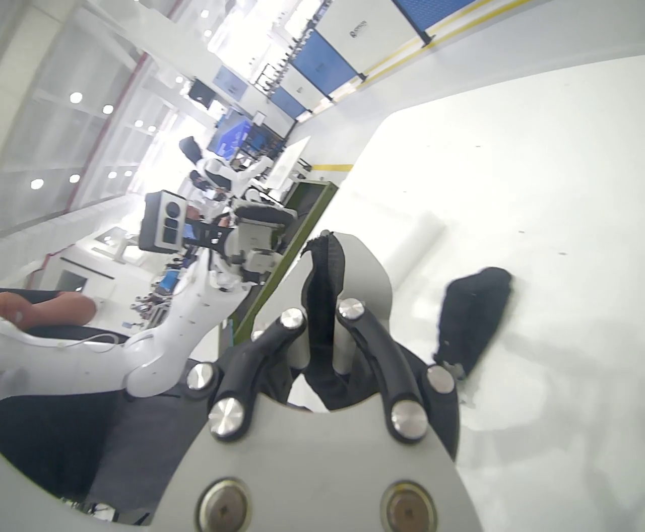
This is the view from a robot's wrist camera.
Input: How far back from the lens is the surface at (455,337) in mm? Digits only.
Output: 239
Input: Quick one: depth of the surface at (298,112) in mm? Digits only.
Output: 5084
Input: Report the depth value at the surface at (329,38). [mm] Digits only.
Output: 3279
Input: Range to the surface at (473,133) in mm? Digits only.
Output: 364
Input: what's the real distance the surface at (165,467) to the surface at (455,337)
[mm] Digits only.
Output: 769
